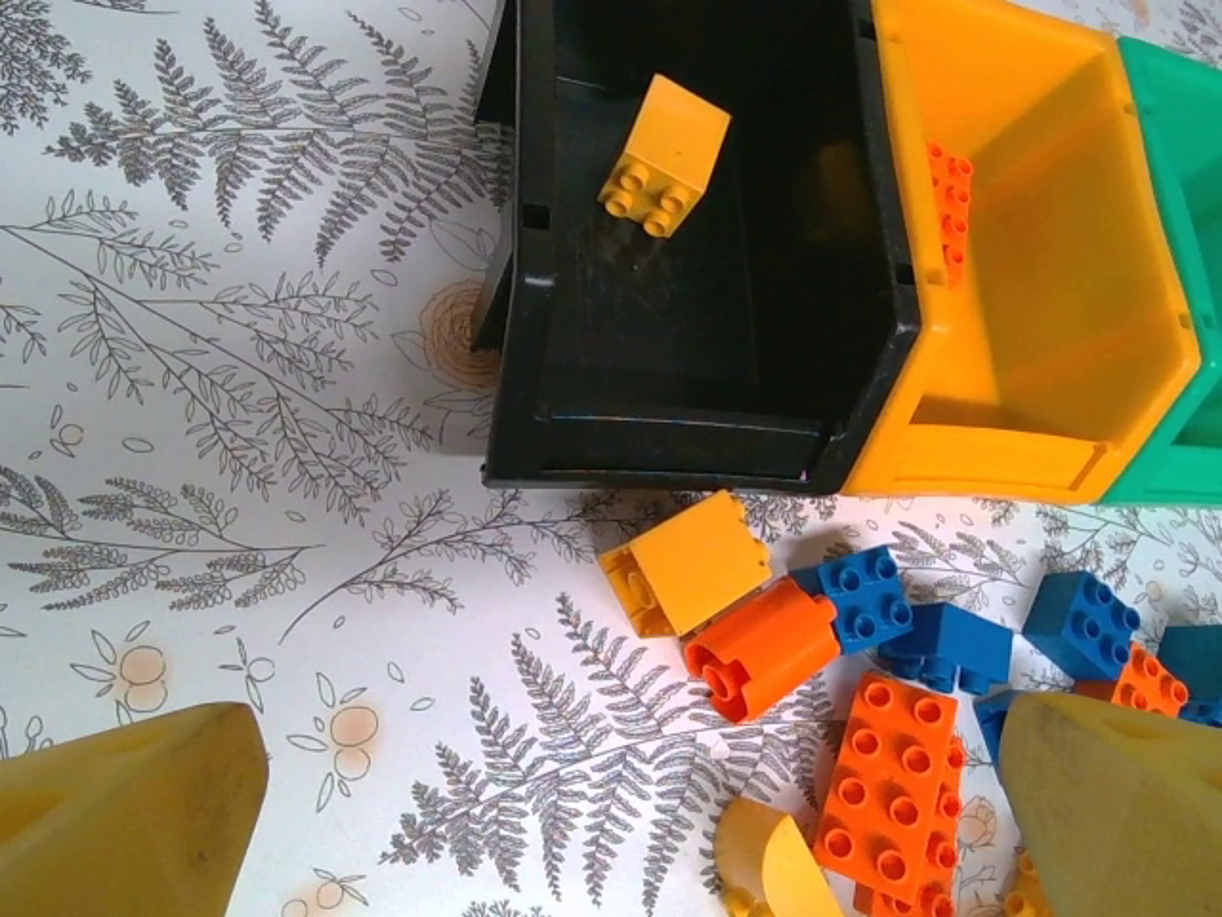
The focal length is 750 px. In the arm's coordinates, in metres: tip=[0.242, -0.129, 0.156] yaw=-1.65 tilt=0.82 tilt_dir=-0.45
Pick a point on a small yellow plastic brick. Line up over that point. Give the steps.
Small yellow plastic brick: pixel (694, 564)
Spot straight below the gripper: (457, 707)
Offset right in the image: about 0.065 m
Offset up in the image: about 0.041 m
Image right, in the arm's axes = (cos(yaw), sin(yaw)) = (cos(-1.65), sin(-1.65)) = (-0.079, -0.997)
Image up, in the arm's axes = (-sin(yaw), cos(yaw)) = (0.997, -0.079)
Move = offset right * image right + offset up * image up = 0.065 * (-0.079, -0.997) + 0.041 * (0.997, -0.079) = (0.036, -0.068) m
Goal = tip + move = (0.242, -0.129) + (0.036, -0.068) = (0.278, -0.197) m
Length of the move = sqrt(0.036^2 + (-0.068)^2) = 0.077 m
Lined up before moving (within 0.02 m)? 0.077 >= 0.02, so no
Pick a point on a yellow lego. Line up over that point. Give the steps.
Yellow lego: pixel (655, 186)
Spot straight below the gripper: (457, 707)
Offset right in the image: about 0.056 m
Offset up in the image: about 0.175 m
Image right, in the arm's axes = (cos(yaw), sin(yaw)) = (cos(-1.65), sin(-1.65)) = (-0.079, -0.997)
Image up, in the arm's axes = (-sin(yaw), cos(yaw)) = (0.997, -0.079)
Move = offset right * image right + offset up * image up = 0.056 * (-0.079, -0.997) + 0.175 * (0.997, -0.079) = (0.170, -0.070) m
Goal = tip + move = (0.242, -0.129) + (0.170, -0.070) = (0.412, -0.199) m
Length of the move = sqrt(0.170^2 + (-0.070)^2) = 0.184 m
Lined up before moving (within 0.02 m)? 0.184 >= 0.02, so no
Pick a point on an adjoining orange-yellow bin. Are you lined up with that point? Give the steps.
Adjoining orange-yellow bin: pixel (1051, 362)
Spot straight below the gripper: (457, 707)
Offset right in the image: about 0.228 m
Offset up in the image: about 0.130 m
Image right, in the arm's axes = (cos(yaw), sin(yaw)) = (cos(-1.65), sin(-1.65)) = (-0.079, -0.997)
Image up, in the arm's axes = (-sin(yaw), cos(yaw)) = (0.997, -0.079)
Move = offset right * image right + offset up * image up = 0.228 * (-0.079, -0.997) + 0.130 * (0.997, -0.079) = (0.112, -0.238) m
Goal = tip + move = (0.242, -0.129) + (0.112, -0.238) = (0.354, -0.367) m
Length of the move = sqrt(0.112^2 + (-0.238)^2) = 0.263 m
Lined up (within 0.02 m)? 0.263 >= 0.02, so no
